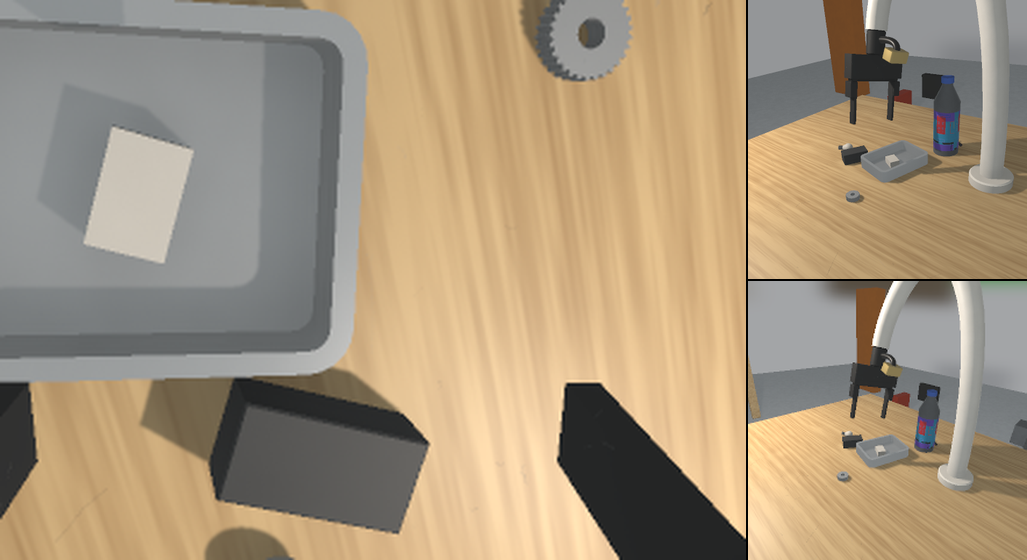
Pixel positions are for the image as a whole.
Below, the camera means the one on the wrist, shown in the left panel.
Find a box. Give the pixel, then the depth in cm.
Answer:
(316, 455), 24.1 cm

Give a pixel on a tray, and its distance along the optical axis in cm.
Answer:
(20,166), 22.3 cm

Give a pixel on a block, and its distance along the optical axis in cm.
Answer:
(137, 195), 21.9 cm

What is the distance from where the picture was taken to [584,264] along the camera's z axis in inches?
11.27

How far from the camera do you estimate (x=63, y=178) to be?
0.227 meters

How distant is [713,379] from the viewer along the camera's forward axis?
0.312 meters

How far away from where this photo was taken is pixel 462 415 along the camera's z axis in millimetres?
285

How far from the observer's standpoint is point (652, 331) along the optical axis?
30.0 cm

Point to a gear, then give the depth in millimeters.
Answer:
[601, 35], 262 millimeters
